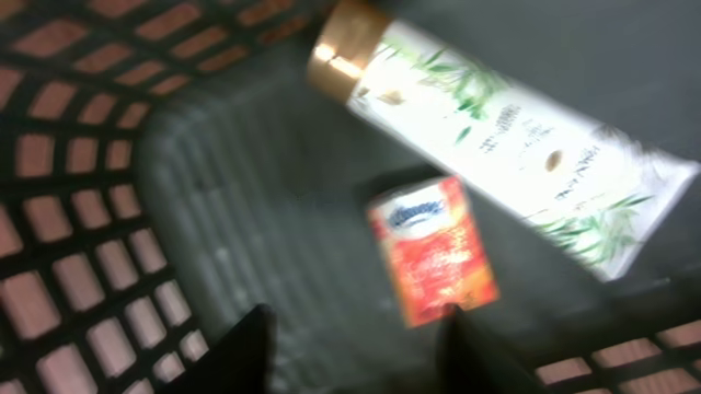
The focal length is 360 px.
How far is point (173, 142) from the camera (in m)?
0.227
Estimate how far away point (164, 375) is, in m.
0.191
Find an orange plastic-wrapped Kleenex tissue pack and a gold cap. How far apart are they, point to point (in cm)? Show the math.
Orange plastic-wrapped Kleenex tissue pack: at (422, 220), depth ≈ 19.5 cm
Gold cap: at (356, 23), depth ≈ 16.6 cm
Difference in the image plane ≈ 10.1 cm
Depth difference = 19.5 - 16.6 = 2.9 cm
Distance = √(difference in the image plane² + depth difference²) = √(10.1² + 2.9²) = 10.5 cm
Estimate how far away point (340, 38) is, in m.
0.167
